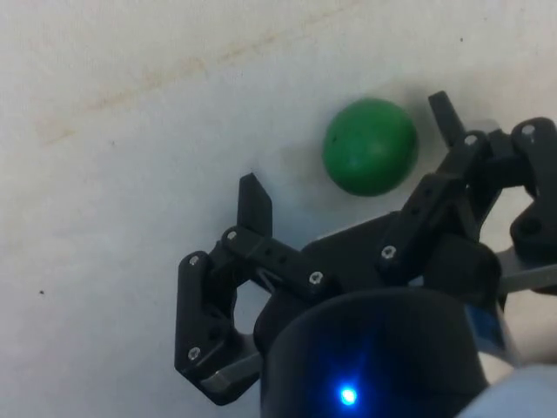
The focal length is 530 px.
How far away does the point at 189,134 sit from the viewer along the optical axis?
0.266 metres

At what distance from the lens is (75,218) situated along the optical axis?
0.995ft

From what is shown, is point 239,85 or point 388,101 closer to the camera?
point 388,101

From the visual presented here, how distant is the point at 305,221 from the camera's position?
0.288 m

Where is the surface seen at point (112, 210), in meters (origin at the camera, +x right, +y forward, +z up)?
(-0.094, 0.297, 0.005)

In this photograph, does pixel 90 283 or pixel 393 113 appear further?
pixel 90 283

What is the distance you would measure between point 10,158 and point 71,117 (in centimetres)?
4.7

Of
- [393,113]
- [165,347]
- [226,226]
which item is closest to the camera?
[393,113]

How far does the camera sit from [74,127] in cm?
27.1

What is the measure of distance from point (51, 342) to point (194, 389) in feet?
0.338

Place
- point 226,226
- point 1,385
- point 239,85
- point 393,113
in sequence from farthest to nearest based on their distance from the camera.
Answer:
point 1,385, point 226,226, point 239,85, point 393,113

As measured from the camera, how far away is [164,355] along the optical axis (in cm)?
36.2

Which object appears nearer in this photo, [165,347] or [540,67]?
[540,67]

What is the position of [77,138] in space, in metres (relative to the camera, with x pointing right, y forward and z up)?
(-0.105, 0.274, 0.041)

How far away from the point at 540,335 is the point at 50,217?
0.966 feet

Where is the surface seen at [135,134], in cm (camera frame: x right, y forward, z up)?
(-7.3, 26.9, 4.3)

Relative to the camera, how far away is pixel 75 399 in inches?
15.66

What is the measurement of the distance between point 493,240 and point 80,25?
229mm

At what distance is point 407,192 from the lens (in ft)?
0.891

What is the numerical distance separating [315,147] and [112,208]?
4.73 inches

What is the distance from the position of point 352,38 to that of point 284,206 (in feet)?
0.308

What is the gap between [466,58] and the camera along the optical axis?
231 millimetres

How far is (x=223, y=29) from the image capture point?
9.27 inches
